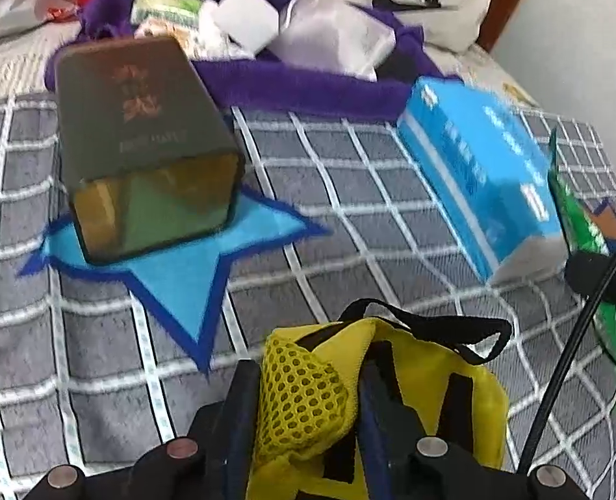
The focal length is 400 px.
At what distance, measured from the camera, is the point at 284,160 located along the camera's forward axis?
0.257 meters

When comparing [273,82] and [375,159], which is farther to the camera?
[375,159]

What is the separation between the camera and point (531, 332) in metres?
0.236

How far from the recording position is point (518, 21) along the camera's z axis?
0.629 metres

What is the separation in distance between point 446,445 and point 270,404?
0.052m

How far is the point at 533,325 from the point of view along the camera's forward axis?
0.240 metres

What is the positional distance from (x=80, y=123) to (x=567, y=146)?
524mm

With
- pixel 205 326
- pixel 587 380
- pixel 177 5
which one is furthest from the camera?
pixel 177 5

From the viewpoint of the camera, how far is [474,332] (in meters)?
0.136

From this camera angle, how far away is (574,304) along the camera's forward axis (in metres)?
0.260

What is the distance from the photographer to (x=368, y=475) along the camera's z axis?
0.086 metres

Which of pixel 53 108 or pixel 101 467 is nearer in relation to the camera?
pixel 101 467

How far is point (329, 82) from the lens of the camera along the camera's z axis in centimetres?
27.8

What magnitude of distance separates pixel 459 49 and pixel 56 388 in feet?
2.062

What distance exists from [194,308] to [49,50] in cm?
29.5

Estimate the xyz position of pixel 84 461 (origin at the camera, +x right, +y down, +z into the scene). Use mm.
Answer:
(-85, 79, 118)

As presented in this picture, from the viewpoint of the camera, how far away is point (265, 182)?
242mm

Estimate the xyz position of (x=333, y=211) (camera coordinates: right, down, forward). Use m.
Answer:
(0.016, -0.024, 0.248)

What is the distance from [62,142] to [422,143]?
24.9 cm

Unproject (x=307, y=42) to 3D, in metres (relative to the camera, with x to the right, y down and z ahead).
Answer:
(0.000, -0.189, 0.328)

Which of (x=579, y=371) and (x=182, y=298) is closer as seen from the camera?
(x=182, y=298)

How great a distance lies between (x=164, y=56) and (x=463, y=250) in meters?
0.230

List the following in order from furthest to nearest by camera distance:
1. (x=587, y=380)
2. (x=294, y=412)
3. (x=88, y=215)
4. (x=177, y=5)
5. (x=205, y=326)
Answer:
(x=177, y=5) > (x=587, y=380) > (x=205, y=326) > (x=88, y=215) > (x=294, y=412)
